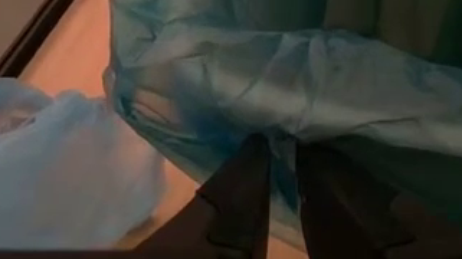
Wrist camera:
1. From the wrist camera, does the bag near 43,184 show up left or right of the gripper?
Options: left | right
left
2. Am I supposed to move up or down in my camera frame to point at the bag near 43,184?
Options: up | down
down
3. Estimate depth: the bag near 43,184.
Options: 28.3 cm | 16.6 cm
28.3 cm
